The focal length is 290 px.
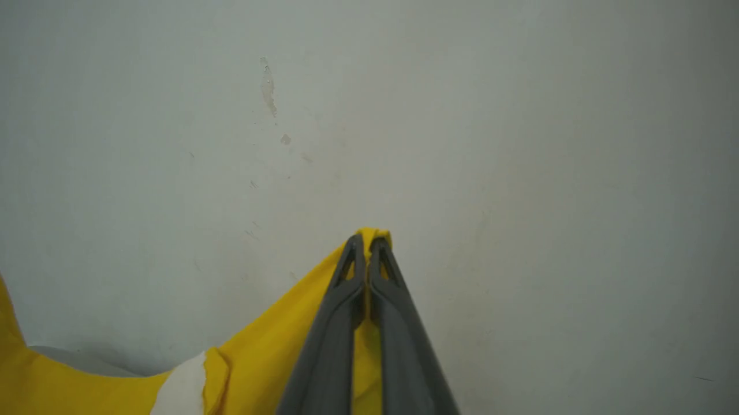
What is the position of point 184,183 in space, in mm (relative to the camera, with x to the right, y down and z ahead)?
(-338, -41, 523)

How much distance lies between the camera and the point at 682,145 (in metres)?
0.37

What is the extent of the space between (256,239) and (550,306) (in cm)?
51.4

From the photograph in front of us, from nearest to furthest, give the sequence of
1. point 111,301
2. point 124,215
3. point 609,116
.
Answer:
point 609,116
point 124,215
point 111,301

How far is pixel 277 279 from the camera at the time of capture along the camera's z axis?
0.53 m

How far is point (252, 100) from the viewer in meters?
0.47

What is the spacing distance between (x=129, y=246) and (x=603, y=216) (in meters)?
0.86

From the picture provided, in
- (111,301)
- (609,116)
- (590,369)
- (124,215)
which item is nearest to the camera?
(609,116)

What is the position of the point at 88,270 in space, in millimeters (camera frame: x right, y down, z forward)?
(-631, 147, 624)

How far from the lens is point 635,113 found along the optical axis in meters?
0.38

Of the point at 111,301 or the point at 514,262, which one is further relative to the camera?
the point at 111,301

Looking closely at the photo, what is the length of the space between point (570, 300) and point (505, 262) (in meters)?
0.12

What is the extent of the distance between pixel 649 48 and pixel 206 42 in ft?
2.16

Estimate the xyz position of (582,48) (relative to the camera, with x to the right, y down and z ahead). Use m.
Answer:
(0.293, -0.214, 0.377)

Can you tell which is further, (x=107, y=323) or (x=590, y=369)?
(x=107, y=323)

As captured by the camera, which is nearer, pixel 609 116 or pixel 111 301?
pixel 609 116

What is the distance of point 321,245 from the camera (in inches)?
19.74

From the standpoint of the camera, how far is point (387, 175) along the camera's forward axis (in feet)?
1.49

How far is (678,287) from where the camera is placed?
1.350 feet

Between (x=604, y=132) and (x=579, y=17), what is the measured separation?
0.525 feet

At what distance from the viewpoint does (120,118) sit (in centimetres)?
52.1

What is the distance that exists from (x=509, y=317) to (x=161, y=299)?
68.9cm

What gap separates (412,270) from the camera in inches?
18.96
